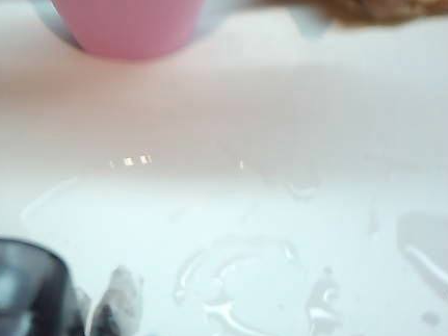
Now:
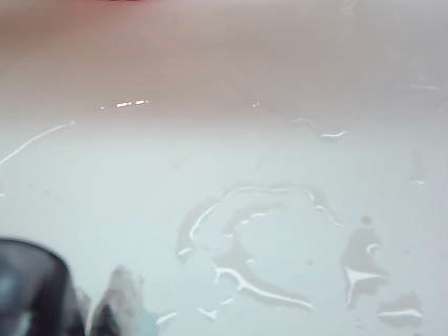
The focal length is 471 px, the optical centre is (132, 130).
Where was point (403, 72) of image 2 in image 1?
[366, 137]
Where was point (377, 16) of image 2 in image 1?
[347, 83]
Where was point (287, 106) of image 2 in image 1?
[267, 166]
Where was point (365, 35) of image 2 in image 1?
[336, 102]
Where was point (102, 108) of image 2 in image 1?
[110, 164]
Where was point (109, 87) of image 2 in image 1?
[116, 144]
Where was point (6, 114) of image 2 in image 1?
[28, 167]
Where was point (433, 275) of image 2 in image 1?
[379, 318]
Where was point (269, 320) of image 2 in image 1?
out of view
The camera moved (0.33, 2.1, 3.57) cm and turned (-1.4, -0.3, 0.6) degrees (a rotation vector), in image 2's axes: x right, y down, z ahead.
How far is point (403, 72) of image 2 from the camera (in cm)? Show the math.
In image 1: (366, 137)
Lens distortion: small
Corrected for the turn = (366, 137) rotated by (1.4, 0.3, -0.6) degrees = (369, 123)
Shift in y = 123 - 72 = 51 px
Pixels from centre = 123 - 130 = -7 px
Depth = (focal length * move down - pixels from centre * move ahead) / shift = (471 * 2.1 - (-7) * 3.57) / 51 = (989.1 - (-24.99)) / 51 = 1014.09 / 51 = 19.9 cm
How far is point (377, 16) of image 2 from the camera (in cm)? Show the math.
In image 1: (347, 83)
Lens distortion: small
Corrected for the turn = (347, 83) rotated by (1.4, 0.3, -0.6) degrees = (350, 69)
Shift in y = 69 - 16 = 53 px
Pixels from centre = 69 - 130 = -61 px
Depth = (focal length * move down - pixels from centre * move ahead) / shift = (471 * 2.1 - (-61) * 3.57) / 53 = (989.1 - (-217.77)) / 53 = 1206.87 / 53 = 22.8 cm
